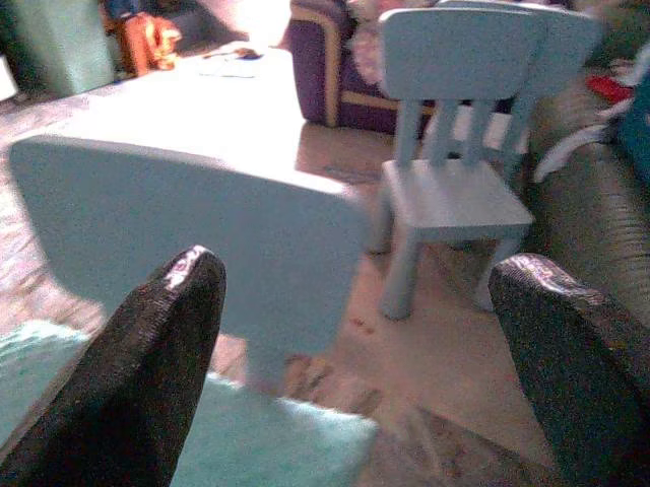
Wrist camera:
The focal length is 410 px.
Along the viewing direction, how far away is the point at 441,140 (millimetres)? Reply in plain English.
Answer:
The point at 441,140 sits 1072 mm from the camera.
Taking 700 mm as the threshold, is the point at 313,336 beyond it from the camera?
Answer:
No
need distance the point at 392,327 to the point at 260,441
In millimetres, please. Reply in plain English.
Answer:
Taking depth into account, the point at 392,327 and the point at 260,441 are 716 mm apart.
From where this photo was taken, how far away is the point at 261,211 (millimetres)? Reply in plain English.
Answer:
Looking through the camera, the point at 261,211 is about 363 mm away.
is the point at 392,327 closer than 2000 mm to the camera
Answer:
Yes
